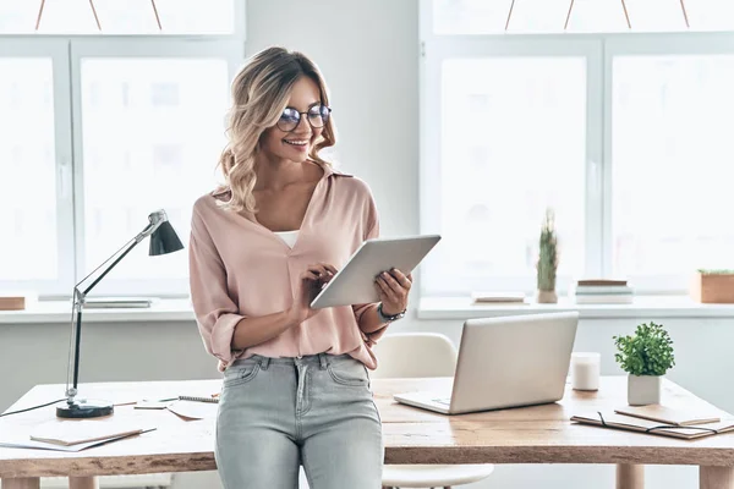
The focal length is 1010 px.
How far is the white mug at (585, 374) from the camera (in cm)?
279.7
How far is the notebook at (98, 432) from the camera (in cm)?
234.6
